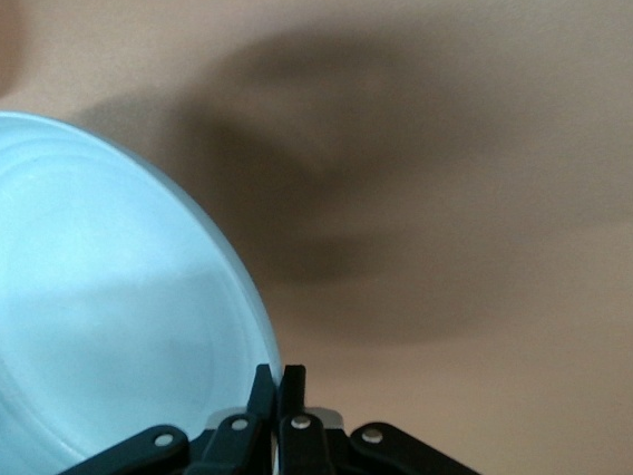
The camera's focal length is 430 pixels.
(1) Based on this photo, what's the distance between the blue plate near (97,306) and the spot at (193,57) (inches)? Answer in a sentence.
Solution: I'd say 5.4 in.
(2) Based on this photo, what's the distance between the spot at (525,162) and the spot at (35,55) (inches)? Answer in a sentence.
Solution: I'd say 11.1 in.
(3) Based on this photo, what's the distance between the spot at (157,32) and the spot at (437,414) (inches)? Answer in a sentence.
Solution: I'd say 12.3 in.
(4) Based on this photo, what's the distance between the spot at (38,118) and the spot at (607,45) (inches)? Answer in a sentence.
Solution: I'd say 9.2 in.
